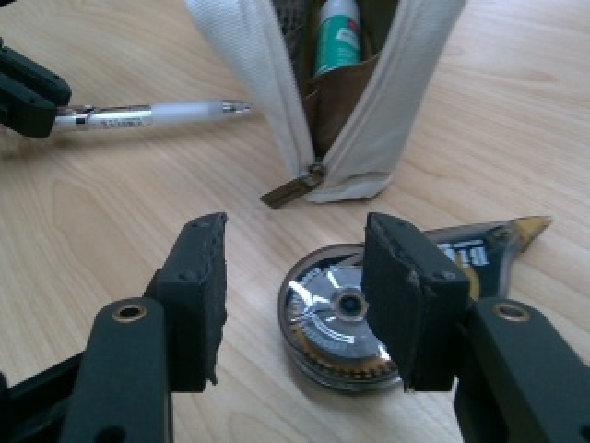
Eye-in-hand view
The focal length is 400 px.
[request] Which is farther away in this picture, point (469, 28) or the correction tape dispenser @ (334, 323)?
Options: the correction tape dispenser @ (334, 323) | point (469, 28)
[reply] point (469, 28)
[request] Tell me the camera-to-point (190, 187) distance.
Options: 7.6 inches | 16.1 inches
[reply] 7.6 inches
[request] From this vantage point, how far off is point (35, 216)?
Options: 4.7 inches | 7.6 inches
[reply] 7.6 inches
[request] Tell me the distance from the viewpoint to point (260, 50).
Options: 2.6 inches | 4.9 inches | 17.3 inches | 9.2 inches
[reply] 4.9 inches
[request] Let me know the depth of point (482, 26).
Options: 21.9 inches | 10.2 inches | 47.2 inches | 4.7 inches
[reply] 10.2 inches
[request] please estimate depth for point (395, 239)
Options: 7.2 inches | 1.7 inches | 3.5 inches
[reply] 3.5 inches
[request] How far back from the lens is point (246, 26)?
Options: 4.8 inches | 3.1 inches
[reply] 4.8 inches
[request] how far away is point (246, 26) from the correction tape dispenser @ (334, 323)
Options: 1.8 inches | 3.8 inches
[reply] 3.8 inches
